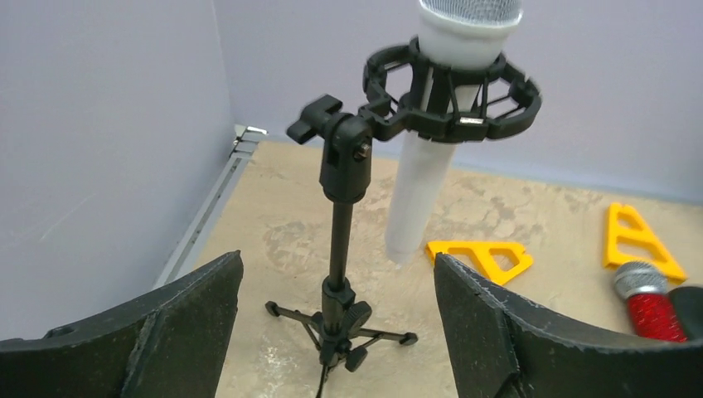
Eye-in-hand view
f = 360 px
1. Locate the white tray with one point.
I don't see the white tray anywhere in the frame.
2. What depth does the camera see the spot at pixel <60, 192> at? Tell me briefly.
The z-distance from the camera to the spot at pixel <60, 192> is 29.6 cm.
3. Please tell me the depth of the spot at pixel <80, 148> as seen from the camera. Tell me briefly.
The spot at pixel <80, 148> sits 31.0 cm from the camera.
